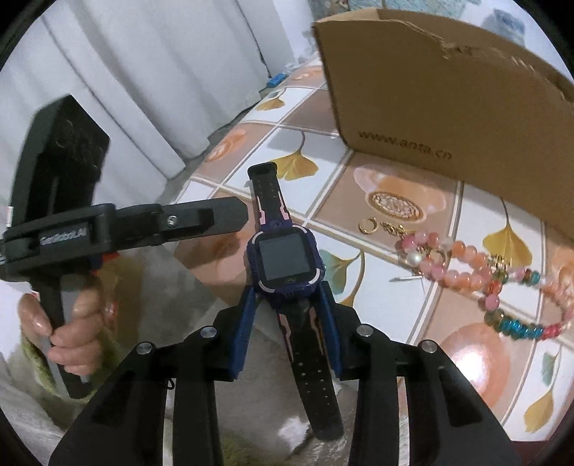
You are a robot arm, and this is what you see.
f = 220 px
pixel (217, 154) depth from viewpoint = 32.1 cm
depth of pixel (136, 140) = 88.7 cm
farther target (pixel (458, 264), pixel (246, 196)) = Pixel (246, 196)
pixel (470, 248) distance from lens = 14.8 cm
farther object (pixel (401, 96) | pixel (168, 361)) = Pixel (401, 96)
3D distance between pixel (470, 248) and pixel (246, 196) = 24.5 cm
